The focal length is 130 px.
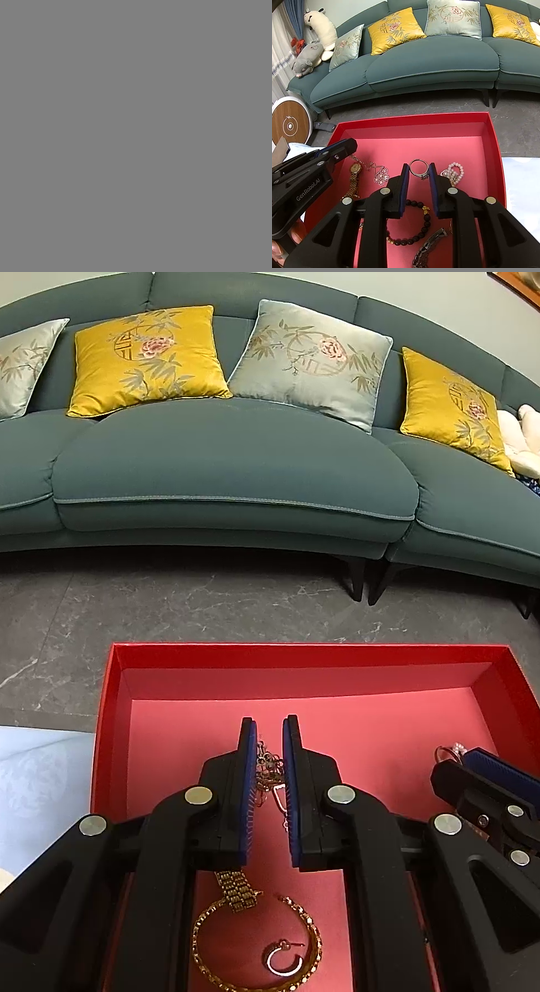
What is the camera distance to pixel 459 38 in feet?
1.763

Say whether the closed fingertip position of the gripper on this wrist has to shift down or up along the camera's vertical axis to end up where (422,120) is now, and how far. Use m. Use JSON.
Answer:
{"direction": "up", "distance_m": 0.054}

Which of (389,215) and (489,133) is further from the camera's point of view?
(489,133)

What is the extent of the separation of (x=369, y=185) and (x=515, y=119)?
0.818m

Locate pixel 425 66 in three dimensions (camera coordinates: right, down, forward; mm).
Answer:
(83, -307, 515)

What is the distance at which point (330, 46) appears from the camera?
38.83 inches

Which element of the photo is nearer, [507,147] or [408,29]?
[507,147]

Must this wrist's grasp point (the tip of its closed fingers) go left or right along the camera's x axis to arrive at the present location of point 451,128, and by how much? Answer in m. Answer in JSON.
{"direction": "right", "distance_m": 0.047}

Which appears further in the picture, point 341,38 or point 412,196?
point 341,38

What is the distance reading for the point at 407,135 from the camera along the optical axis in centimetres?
19.8

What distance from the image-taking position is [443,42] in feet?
1.778

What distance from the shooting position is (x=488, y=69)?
43.0 centimetres

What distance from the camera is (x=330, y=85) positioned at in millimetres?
755

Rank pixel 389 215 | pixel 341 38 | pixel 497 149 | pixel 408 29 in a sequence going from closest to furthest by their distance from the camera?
pixel 389 215, pixel 497 149, pixel 408 29, pixel 341 38

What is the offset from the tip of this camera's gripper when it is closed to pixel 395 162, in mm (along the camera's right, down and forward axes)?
(-30, 6, 57)

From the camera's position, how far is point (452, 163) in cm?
14.6

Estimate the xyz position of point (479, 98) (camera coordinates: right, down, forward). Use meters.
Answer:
(0.494, -0.244, 0.737)

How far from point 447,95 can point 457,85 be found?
28.0 centimetres

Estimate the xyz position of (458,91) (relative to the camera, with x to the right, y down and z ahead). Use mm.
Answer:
(377, -311, 838)

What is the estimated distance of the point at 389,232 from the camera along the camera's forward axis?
0.399 ft

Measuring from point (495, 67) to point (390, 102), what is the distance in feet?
2.571

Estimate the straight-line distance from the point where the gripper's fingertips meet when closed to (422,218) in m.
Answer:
0.064

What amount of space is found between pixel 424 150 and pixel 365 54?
1103 mm

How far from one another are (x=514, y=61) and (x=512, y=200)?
62.1 centimetres

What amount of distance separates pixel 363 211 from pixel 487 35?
1.079 meters

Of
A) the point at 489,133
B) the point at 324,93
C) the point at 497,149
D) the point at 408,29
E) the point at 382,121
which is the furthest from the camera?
the point at 324,93

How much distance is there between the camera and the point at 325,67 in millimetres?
990
